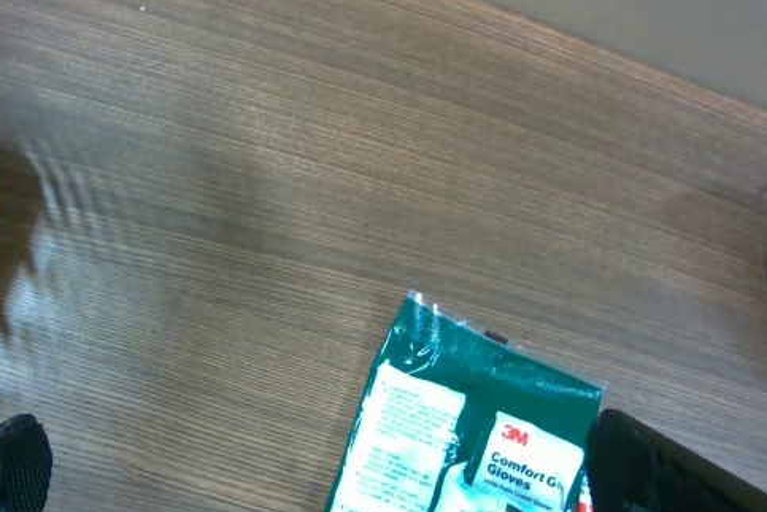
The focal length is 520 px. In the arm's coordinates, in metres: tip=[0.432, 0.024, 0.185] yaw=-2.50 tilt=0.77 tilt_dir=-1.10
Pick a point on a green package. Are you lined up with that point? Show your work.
Green package: at (461, 471)
Where the gripper would land, going straight down: (256, 427)
Gap right in the picture ≈ 0.112 m
Gap up in the picture ≈ -0.022 m
Picture right, in the arm's axes = (cos(yaw), sin(yaw)) = (cos(-2.50), sin(-2.50)) = (-0.801, -0.598)
Picture up, in the arm's axes = (-sin(yaw), cos(yaw)) = (0.598, -0.801)
Move = gap right × picture right + gap up × picture up = 0.112 × (-0.801, -0.598) + (-0.022) × (0.598, -0.801) = (-0.103, -0.049) m
New position = tip + move = (0.432, 0.024) + (-0.103, -0.049) = (0.329, -0.025) m
Length of the move = √((-0.103)² + (-0.049)²) = 0.114 m
Lined up (within 0.02 m)? 0.114 ≥ 0.02, so no
